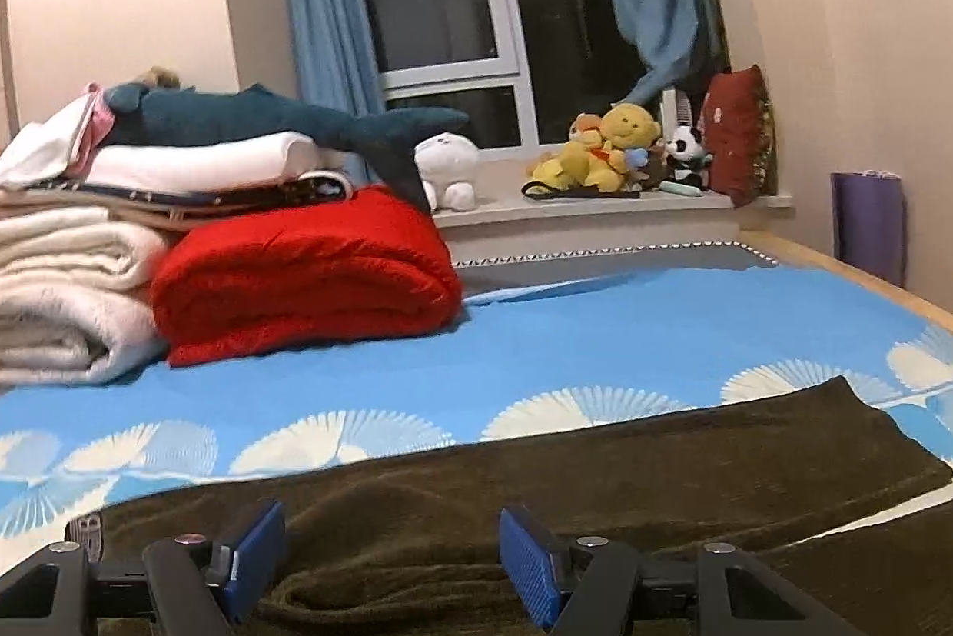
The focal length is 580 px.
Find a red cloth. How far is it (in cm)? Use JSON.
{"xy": [361, 266], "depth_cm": 97.4}
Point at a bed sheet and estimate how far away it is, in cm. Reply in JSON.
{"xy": [605, 350], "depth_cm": 84.3}
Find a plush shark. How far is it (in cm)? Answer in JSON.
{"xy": [152, 117], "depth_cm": 113.7}
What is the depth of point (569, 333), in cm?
93.3
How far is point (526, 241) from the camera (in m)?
1.484
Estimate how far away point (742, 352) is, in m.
0.748
